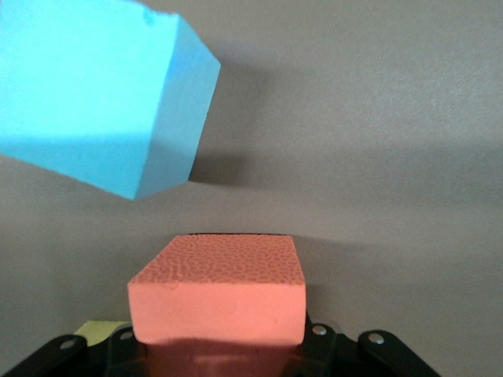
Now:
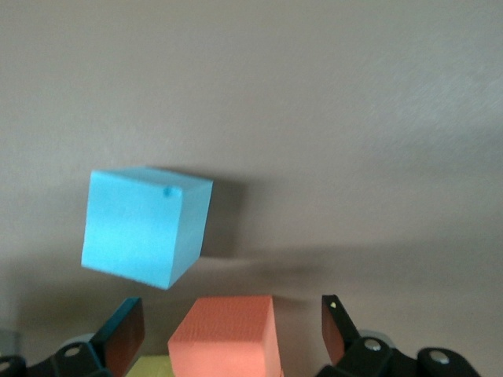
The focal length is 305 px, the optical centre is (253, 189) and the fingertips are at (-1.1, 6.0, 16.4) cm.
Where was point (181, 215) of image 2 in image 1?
[172, 66]
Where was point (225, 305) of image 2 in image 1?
[222, 243]
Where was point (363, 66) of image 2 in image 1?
out of view
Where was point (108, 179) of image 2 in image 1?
out of view
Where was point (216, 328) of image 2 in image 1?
[215, 266]
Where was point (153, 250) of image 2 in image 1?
[117, 121]
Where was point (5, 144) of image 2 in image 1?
out of view
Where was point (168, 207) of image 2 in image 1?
[150, 42]
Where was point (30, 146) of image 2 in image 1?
out of view
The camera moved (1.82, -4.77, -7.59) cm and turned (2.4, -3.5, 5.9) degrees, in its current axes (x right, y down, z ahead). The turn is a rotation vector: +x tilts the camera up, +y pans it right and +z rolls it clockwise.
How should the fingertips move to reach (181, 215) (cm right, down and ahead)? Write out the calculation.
Match in image 1: (172, 66)
Lens distortion: small
Corrected for the turn = (172, 66) rotated by (-2.4, 3.5, -5.9) degrees = (182, 90)
Parallax in y = 90 - 215 = -125 px
Pixels from centre = 90 - 189 = -99 px
Depth = (focal length · move down - pixels from centre · move ahead) / parallax = (305 · (-4.77) - (-99) · (-7.59)) / (-125) = (-1454.85 - 751.41) / (-125) = -2206.26 / (-125) = 17.7 cm
Right of the camera = (x - centre x) · depth / focal length = (181 - 253) · 17.7 / 305 = -4.2 cm
Down from the camera = (y - centre y) · depth / focal length = (215 - 189) · 17.7 / 305 = 1.5 cm
From the fingertips = (right, down, depth) - fingertips = (-4.2, 1.5, 17.7) - (-1.1, 6.0, 16.4) = (-3.1, -4.5, 1.3) cm
Between the fingers? no
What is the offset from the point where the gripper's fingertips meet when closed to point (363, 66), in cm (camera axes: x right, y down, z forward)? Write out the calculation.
Match in image 1: out of view, so can't triangulate
Depth by eye ≈ 20.2 cm
Right of the camera ≈ 7.4 cm
Down from the camera ≈ -8.3 cm
From the fingertips = (right, down, depth) - fingertips = (7.4, -8.3, 20.2) - (-1.1, 6.0, 16.4) = (8.5, -14.3, 3.8) cm
Between the fingers? no
